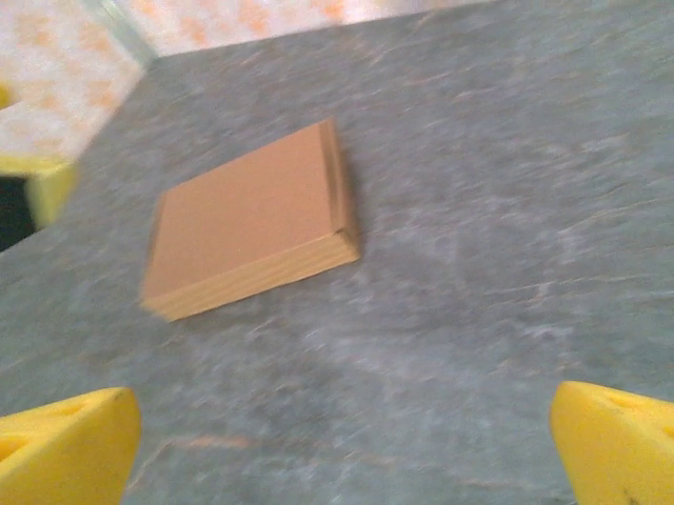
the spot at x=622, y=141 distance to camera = 30.2 cm.
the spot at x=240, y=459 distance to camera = 29.5 cm.
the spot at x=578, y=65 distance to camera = 35.7 cm.
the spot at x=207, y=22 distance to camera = 66.5 cm.
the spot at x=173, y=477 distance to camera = 31.0 cm.
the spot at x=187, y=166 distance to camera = 53.7 cm.
